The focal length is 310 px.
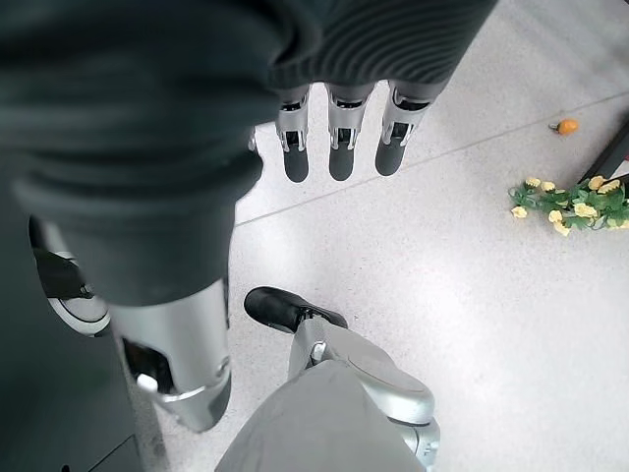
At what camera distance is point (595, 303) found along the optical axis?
0.60 metres

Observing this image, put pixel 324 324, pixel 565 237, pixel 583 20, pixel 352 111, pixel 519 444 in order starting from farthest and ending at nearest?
pixel 583 20 → pixel 565 237 → pixel 519 444 → pixel 324 324 → pixel 352 111

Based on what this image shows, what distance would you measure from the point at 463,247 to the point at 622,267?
32.5 centimetres

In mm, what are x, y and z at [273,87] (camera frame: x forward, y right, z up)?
(87, -7, 46)

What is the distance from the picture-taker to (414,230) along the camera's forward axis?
0.61m

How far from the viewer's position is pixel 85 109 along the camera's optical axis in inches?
1.72

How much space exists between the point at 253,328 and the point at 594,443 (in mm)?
660

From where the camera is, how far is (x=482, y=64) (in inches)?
26.97

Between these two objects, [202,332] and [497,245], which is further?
[497,245]

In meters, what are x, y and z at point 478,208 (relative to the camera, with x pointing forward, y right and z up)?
(0.627, 0.361, 0.085)

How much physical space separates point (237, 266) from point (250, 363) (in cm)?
17.7

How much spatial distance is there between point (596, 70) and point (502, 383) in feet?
2.38

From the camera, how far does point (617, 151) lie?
615 mm

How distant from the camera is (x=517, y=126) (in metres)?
0.66

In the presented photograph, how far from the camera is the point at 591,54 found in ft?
2.29

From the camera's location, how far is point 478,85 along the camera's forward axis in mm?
676

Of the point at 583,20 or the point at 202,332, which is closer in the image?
the point at 202,332

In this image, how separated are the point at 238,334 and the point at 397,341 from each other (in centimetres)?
29.5

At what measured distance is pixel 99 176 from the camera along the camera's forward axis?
0.160 feet

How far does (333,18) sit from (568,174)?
0.81m

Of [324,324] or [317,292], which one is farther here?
[317,292]

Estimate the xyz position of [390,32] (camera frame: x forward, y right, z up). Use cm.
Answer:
(7.0, 2.1, 4.9)

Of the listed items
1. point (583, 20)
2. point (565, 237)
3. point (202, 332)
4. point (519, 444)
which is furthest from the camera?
point (583, 20)
